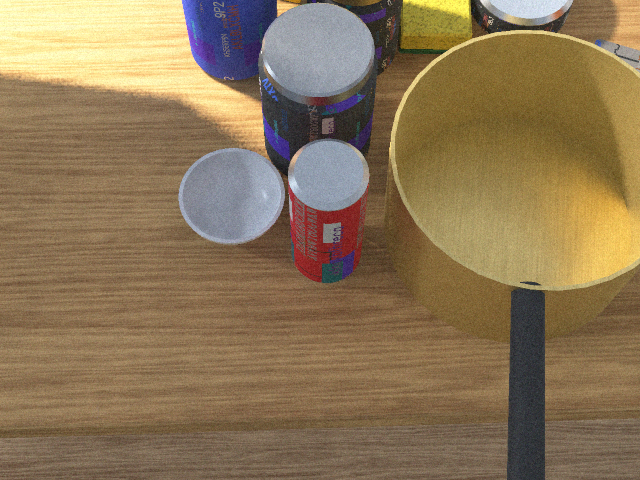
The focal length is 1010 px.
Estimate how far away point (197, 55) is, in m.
0.82
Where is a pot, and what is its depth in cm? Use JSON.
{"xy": [517, 200], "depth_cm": 78.8}
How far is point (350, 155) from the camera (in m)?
0.66
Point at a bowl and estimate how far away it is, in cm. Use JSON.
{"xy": [231, 196], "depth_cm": 78.8}
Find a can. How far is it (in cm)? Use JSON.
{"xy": [327, 209], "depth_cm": 64.3}
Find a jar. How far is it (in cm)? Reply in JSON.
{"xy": [316, 80], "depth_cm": 68.3}
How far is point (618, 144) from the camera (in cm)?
76.9
